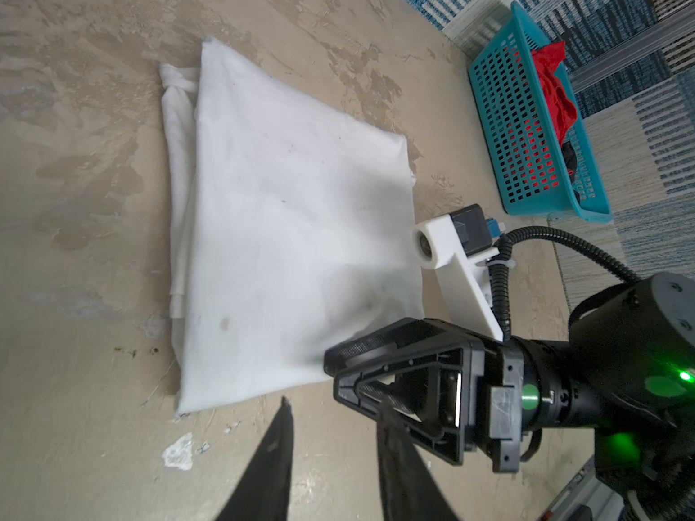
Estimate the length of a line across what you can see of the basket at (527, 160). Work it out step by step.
Real size ≈ 30.7 cm
Edge pixels: (500, 30), (559, 214)
Size in pixels = √((559 − 500)² + (214 − 30)²) = 193 px
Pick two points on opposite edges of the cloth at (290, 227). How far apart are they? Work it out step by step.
Real size ≈ 22.9 cm
Edge pixels: (280, 82), (301, 384)
Size in pixels = √((301 − 280)² + (384 − 82)²) = 303 px
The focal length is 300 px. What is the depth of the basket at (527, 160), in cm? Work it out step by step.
Depth = focal length × real size ÷ size in pixels = 300 × 30.7 ÷ 193 = 47.7 cm
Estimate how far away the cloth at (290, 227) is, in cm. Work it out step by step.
Depth = focal length × real size ÷ size in pixels = 300 × 22.9 ÷ 303 = 22.7 cm
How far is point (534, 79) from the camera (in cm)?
45.9
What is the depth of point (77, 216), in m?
0.169
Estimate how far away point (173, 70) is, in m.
0.217
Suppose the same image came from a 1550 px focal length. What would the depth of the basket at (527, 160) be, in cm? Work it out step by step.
Depth = focal length × real size ÷ size in pixels = 1550 × 30.7 ÷ 193 = 246.6 cm
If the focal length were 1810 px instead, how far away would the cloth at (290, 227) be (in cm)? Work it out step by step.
Depth = focal length × real size ÷ size in pixels = 1810 × 22.9 ÷ 303 = 136.8 cm
